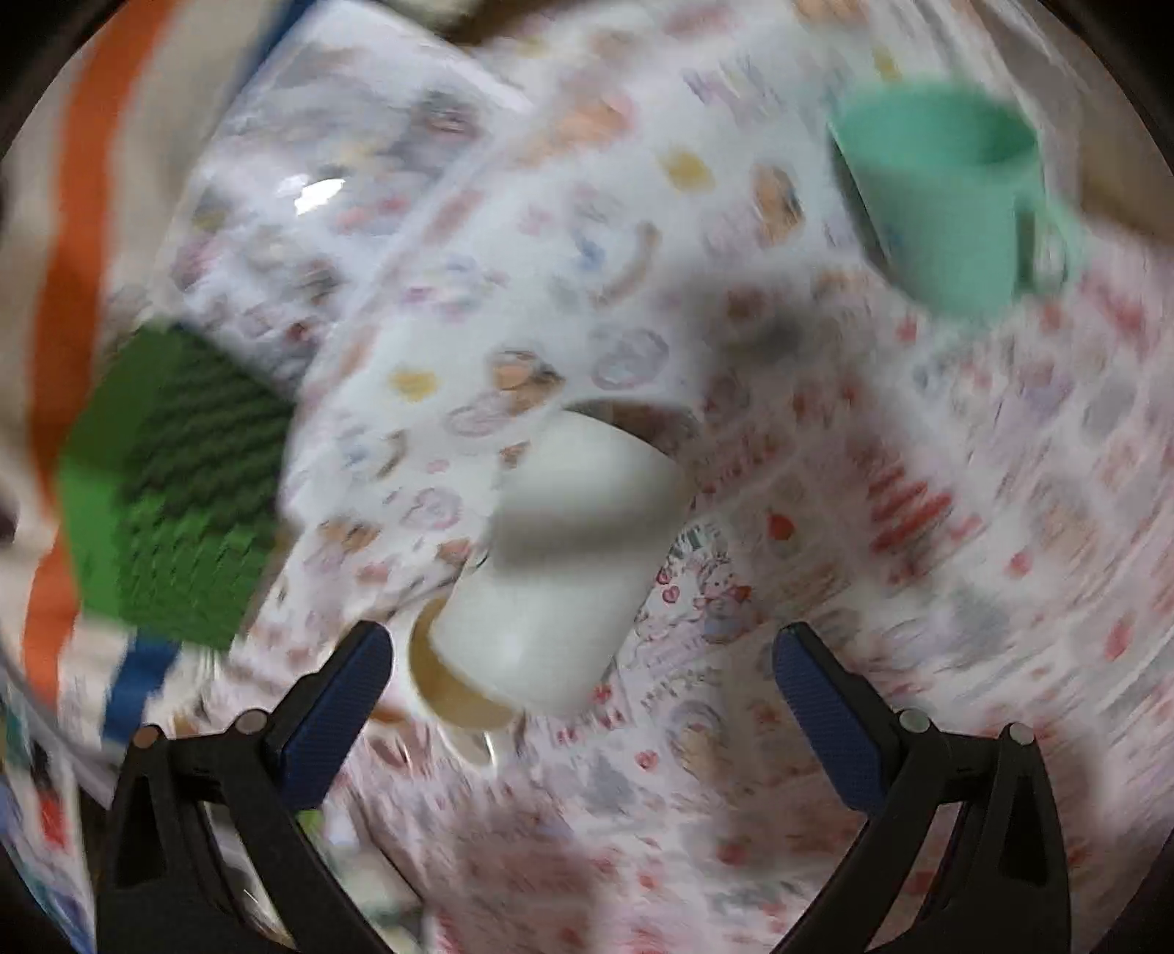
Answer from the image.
* **the white cup at <532, 627> span across:** 6 centimetres
* **the white cup at <532, 627> observed depth:** 15 centimetres
